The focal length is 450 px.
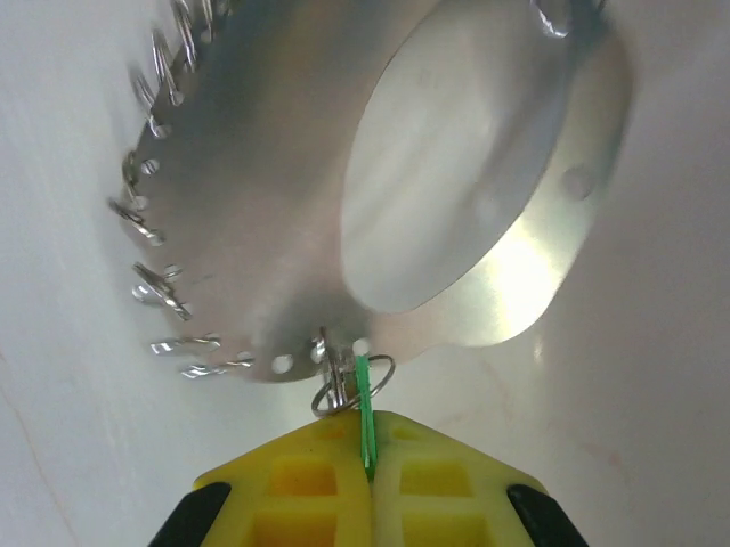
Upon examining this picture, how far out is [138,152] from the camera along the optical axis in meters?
0.127

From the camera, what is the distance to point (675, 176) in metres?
0.159

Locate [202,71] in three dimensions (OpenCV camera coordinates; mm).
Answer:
(-46, -58, 126)

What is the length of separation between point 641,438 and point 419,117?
0.137 metres

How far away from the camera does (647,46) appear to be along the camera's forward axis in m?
0.156

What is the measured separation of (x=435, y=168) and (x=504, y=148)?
25 mm

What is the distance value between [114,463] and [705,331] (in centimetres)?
20.3

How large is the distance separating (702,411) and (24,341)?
225 mm

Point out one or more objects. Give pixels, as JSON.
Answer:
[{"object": "tiny green plastic-headed key", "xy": [365, 403]}, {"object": "large thin cream hoop keyring", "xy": [264, 228]}]

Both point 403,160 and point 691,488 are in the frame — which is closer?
point 403,160

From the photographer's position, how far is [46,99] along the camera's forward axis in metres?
0.124

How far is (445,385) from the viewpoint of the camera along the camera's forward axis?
0.479 feet

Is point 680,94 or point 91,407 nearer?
point 91,407

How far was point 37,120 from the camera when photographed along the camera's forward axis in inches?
4.89

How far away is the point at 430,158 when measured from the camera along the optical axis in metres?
0.142

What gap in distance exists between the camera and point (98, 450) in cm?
12.9

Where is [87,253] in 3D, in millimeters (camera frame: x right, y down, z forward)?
(-79, -6, 127)
